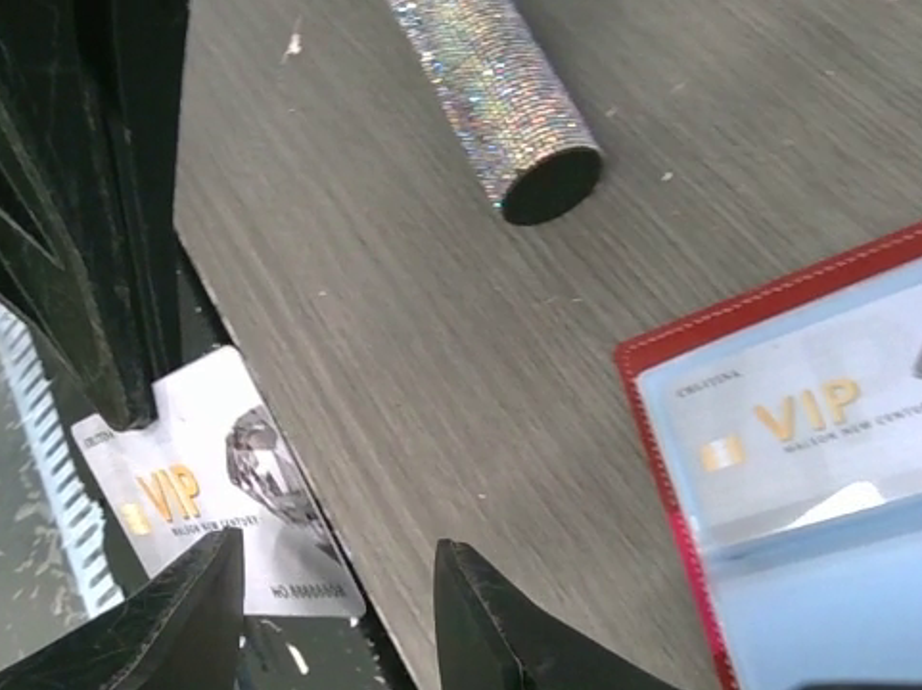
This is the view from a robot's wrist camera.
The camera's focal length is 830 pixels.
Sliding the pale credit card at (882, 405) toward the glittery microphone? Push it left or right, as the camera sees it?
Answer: left
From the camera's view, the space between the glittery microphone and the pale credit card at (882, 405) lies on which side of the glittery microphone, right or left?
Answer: right
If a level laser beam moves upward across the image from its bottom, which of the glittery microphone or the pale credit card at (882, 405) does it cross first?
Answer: the pale credit card
